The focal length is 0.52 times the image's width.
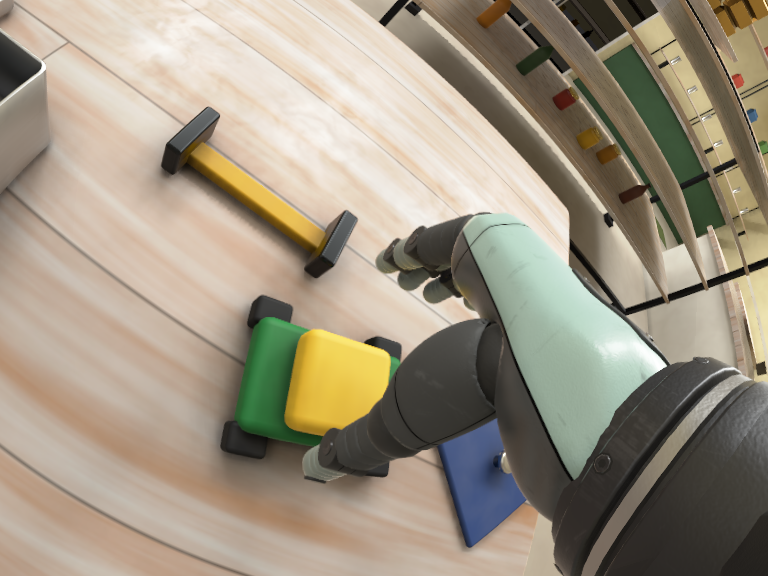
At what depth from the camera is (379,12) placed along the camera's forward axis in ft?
6.98

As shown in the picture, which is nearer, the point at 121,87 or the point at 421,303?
the point at 121,87

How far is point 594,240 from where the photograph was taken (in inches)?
114.81

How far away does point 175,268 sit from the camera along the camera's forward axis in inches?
10.12

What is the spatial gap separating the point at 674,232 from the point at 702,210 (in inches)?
28.18

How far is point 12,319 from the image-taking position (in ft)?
0.57

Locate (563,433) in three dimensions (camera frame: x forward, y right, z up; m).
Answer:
(0.068, 0.034, -0.028)

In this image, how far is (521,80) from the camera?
179.1 cm

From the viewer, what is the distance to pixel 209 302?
0.27 meters

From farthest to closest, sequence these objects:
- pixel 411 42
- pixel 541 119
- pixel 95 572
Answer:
pixel 411 42 → pixel 541 119 → pixel 95 572

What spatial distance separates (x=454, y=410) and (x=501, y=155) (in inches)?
22.68

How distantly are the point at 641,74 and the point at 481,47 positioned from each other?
4284 mm

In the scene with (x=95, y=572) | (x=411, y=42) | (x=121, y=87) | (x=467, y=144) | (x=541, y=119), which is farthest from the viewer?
(x=411, y=42)

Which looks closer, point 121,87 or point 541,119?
point 121,87

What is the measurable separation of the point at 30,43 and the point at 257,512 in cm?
44.3

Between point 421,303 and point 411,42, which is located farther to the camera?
point 411,42

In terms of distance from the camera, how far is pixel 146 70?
0.28 meters

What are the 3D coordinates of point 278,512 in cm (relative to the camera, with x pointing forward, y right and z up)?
(24.5, -7.5, -15.9)

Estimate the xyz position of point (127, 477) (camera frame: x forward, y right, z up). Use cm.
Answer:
(19.4, -16.1, -11.9)

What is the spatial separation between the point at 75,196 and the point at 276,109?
0.681ft

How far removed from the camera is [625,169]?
2646 mm

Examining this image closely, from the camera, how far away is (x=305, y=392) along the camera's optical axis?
22.9cm

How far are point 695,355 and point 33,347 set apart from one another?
12.665 feet
